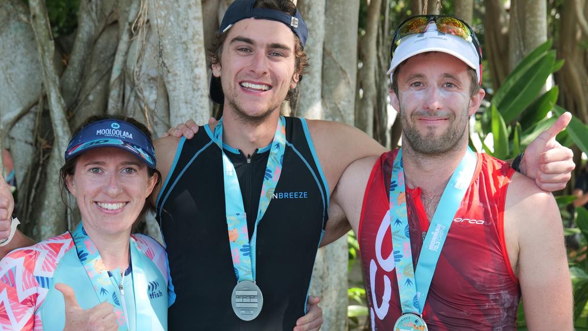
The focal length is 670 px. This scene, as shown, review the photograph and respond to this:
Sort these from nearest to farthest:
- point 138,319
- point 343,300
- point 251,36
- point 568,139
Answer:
point 138,319 → point 251,36 → point 343,300 → point 568,139

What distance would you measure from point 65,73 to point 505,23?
5.95 meters

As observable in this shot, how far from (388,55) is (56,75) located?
8.49 feet

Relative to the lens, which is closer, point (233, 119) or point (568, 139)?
point (233, 119)

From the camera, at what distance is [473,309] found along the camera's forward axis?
200 centimetres

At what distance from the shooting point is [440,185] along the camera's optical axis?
84.6 inches

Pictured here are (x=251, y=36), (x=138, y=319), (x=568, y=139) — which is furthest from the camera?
(x=568, y=139)

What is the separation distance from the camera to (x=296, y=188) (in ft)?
7.67

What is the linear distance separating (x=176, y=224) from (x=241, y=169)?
0.30 m

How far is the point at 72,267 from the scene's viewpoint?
189cm

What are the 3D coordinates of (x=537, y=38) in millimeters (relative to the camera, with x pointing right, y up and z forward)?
(2166, 1131, 6044)

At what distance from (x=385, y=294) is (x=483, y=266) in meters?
0.31

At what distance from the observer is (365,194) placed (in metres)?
2.23

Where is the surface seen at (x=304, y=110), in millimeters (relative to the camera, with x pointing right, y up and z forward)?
(56, 286, 3472)

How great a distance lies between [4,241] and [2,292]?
213 mm

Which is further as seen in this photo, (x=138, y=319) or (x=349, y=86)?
(x=349, y=86)

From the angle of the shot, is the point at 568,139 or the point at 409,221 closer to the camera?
the point at 409,221

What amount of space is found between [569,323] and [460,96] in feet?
2.44

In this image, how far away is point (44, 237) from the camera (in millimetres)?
3270

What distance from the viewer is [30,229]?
345 cm

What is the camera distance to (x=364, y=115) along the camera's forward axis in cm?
468

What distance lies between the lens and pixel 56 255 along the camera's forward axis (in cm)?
190

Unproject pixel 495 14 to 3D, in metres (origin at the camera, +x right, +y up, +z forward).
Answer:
(2.36, 1.78, 7.97)
